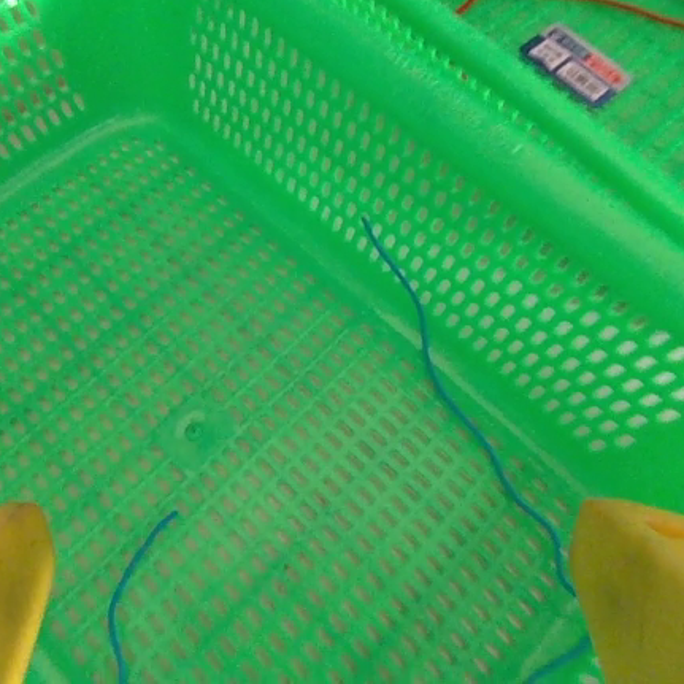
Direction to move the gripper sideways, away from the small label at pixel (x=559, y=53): left.
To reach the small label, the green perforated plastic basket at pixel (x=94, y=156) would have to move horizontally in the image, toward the right.
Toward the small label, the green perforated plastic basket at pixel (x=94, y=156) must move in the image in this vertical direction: up.
